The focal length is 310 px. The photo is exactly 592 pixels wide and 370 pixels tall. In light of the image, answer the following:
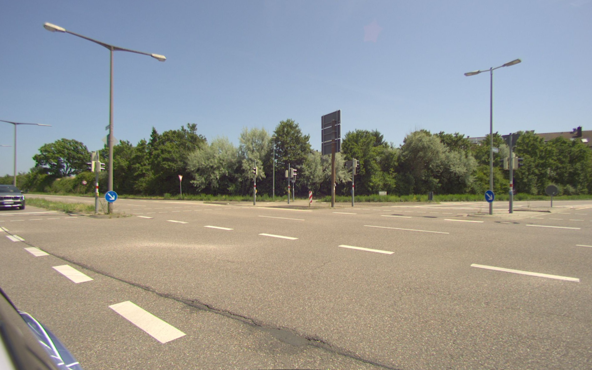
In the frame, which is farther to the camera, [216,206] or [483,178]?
[483,178]

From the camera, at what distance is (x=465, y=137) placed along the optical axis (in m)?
45.3

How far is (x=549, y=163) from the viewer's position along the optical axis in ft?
159

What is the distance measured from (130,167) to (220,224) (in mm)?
45271

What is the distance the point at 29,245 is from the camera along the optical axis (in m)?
7.69

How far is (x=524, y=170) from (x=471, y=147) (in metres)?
8.35

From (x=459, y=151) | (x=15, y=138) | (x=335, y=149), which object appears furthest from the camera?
(x=459, y=151)

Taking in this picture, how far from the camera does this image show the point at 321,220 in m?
12.9

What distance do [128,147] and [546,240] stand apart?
53.5 m

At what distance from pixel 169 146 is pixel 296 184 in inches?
752

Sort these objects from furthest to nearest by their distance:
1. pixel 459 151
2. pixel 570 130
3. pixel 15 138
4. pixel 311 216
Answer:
pixel 570 130 > pixel 459 151 > pixel 15 138 > pixel 311 216

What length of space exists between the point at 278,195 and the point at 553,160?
4410 cm

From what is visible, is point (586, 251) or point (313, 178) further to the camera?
point (313, 178)

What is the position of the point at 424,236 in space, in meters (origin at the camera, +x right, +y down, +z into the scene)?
(3.81, 1.46, 8.78)

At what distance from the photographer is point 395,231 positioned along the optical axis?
962cm

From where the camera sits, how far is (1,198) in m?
20.4

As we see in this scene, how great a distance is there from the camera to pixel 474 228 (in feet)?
33.4

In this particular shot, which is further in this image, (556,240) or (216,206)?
(216,206)

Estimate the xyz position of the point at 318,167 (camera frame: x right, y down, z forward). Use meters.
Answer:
(3.35, -1.98, 37.98)

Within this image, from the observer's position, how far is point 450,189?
145 feet

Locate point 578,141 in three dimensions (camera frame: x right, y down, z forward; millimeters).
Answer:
(49686, -7152, 53219)

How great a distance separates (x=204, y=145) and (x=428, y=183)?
3143 cm

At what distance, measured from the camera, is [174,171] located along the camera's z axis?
50935 millimetres
